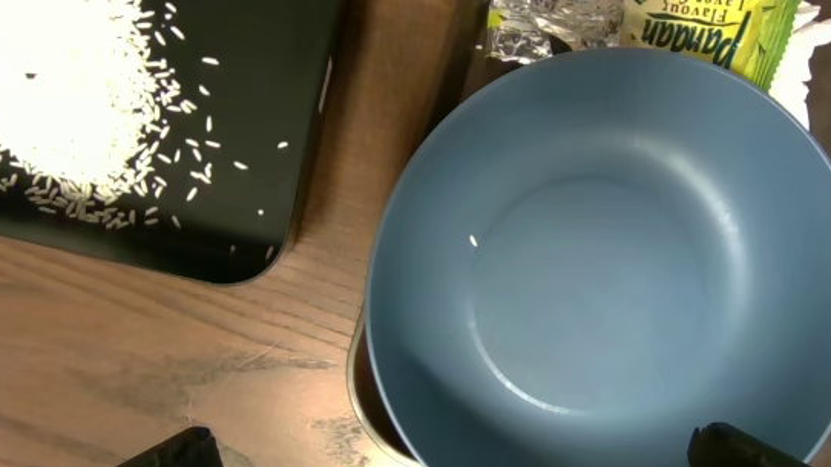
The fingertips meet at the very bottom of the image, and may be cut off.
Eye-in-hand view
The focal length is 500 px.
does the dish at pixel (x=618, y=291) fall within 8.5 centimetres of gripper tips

no

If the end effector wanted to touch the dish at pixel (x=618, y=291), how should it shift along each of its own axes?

right by 8.1 centimetres, then down by 4.1 centimetres, then forward by 14.4 centimetres

